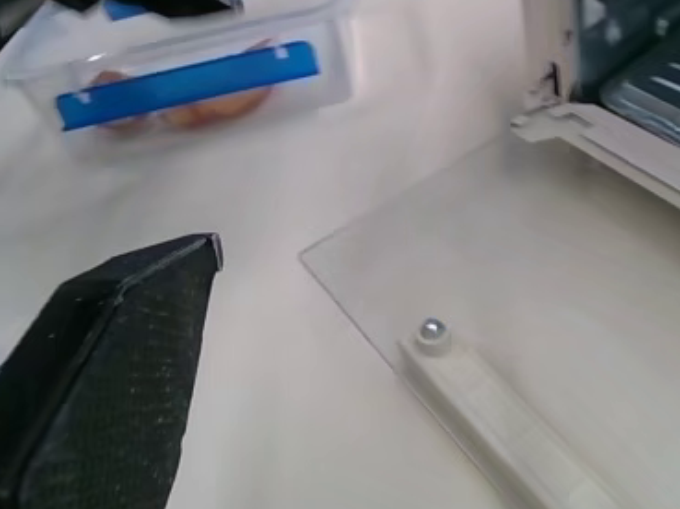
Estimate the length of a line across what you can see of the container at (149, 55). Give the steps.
Real span ≈ 18.6 cm
Edge pixels: (15, 85), (343, 12)
Apparent span = √((343 − 15)² + (85 − 12)²) = 336 px
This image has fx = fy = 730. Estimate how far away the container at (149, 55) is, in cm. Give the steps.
Depth = focal length × real span ÷ apparent span = 730 × 18.6 ÷ 336 = 40.4 cm
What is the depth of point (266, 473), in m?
0.270
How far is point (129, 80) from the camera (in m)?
0.393
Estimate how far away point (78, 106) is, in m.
0.390
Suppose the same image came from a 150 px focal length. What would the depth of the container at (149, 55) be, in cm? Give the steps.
Depth = focal length × real span ÷ apparent span = 150 × 18.6 ÷ 336 = 8.3 cm
